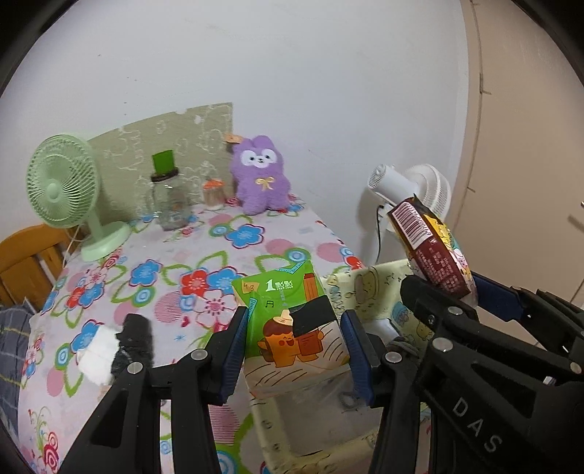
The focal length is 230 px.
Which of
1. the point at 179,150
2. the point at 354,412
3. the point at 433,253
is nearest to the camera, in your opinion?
the point at 433,253

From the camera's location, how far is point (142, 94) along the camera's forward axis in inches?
14.50

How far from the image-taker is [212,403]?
63mm

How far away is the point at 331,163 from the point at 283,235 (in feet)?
1.235

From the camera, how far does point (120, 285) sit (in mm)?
328

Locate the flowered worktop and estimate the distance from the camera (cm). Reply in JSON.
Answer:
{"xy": [153, 277], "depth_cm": 35.0}

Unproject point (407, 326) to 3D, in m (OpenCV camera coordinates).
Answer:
(0.135, 0.085, 0.233)

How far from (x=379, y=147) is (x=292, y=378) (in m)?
0.819

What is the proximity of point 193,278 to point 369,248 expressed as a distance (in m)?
0.816

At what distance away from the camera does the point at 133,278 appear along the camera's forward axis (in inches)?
13.68

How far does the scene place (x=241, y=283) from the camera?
0.126 metres

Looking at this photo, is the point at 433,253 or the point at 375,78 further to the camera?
the point at 375,78

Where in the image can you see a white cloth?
[97,354]

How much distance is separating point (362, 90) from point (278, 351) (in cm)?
77.7

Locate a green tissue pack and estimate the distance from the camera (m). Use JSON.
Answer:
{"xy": [292, 321], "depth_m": 0.113}

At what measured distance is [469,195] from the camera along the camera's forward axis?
0.824 meters

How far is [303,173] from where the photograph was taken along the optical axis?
0.678m

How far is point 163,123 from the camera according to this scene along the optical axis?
1.453 feet

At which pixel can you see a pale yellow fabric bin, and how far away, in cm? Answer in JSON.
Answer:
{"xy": [365, 288], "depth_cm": 22.8}

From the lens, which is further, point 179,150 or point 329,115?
point 329,115

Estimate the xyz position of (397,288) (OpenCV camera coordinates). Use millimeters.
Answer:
(124, 40, 248)
